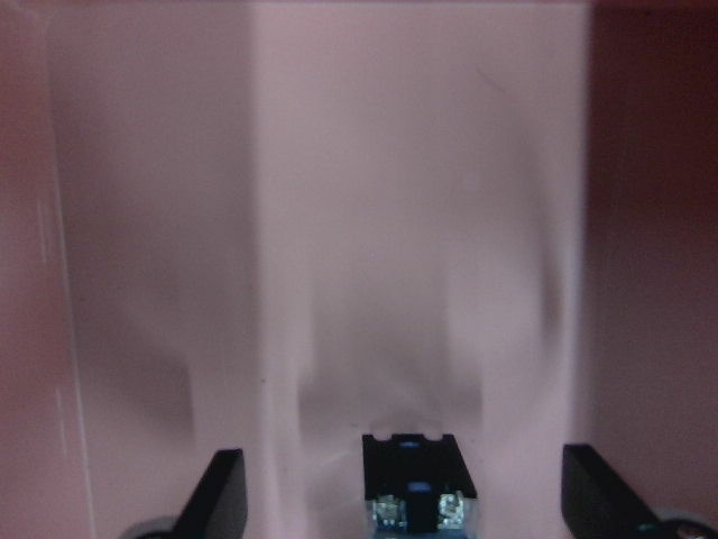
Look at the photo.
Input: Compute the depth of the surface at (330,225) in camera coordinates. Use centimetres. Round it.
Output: 16 cm
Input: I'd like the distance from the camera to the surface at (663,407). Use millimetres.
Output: 172 mm
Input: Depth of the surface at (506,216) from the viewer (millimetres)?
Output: 160 mm
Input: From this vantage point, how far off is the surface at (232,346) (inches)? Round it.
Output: 6 in
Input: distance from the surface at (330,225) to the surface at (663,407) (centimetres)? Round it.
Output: 13 cm
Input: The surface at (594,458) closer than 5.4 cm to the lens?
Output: no
